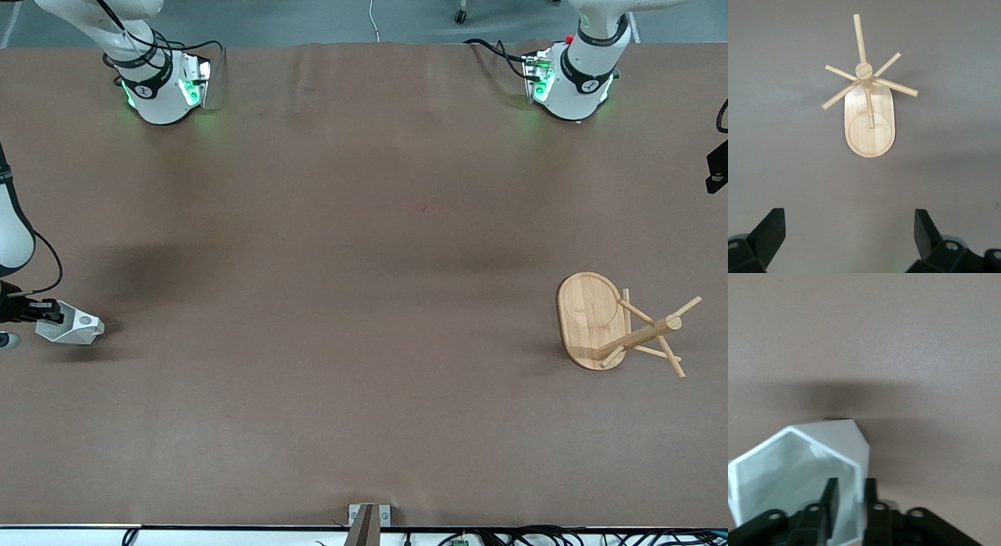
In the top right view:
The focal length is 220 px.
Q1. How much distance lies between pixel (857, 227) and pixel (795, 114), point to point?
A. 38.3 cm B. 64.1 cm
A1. A

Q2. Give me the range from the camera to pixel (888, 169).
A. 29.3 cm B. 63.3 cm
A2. B

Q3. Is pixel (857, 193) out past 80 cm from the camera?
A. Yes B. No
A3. B

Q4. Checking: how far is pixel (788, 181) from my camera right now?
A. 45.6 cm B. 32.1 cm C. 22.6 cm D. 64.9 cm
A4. D

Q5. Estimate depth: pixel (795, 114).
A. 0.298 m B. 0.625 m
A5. B

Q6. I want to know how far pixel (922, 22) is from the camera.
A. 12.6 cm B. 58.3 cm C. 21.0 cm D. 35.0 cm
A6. B

